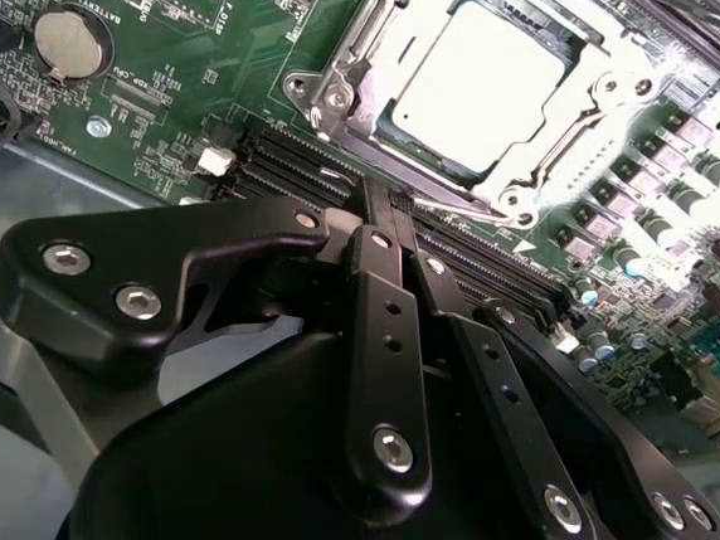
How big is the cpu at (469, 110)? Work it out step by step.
Actual span ≈ 4.2 cm
Edges: (442, 154), (521, 32)
Span in the image = √((521 − 442)² + (154 − 32)²) = 145 px
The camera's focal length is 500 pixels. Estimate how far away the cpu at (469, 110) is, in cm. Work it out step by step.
Distance = focal length × actual span / span in the image = 500 × 4.2 / 145 = 14.5 cm
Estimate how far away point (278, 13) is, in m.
0.148
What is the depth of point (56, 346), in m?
0.068
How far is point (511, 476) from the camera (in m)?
0.068
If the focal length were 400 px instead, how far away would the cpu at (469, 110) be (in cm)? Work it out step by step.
Distance = focal length × actual span / span in the image = 400 × 4.2 / 145 = 11.6 cm
